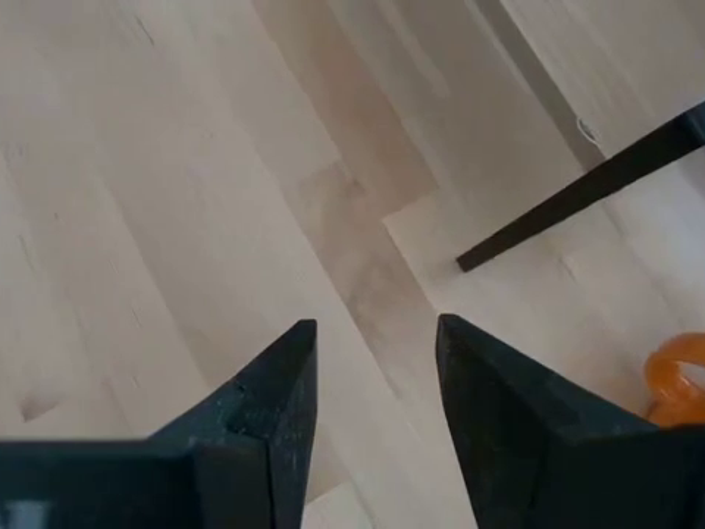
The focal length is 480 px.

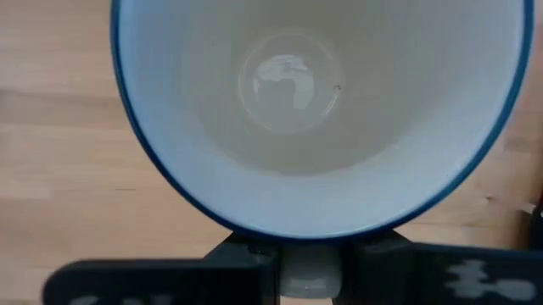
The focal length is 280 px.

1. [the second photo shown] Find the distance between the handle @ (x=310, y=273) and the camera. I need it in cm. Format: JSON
{"estimate_cm": 7.6}
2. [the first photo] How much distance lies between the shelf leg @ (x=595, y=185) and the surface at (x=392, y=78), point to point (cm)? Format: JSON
{"estimate_cm": 19.5}
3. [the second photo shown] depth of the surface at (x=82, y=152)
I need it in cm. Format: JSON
{"estimate_cm": 34.2}
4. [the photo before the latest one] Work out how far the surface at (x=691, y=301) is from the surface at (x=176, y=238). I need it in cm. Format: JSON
{"estimate_cm": 33.7}
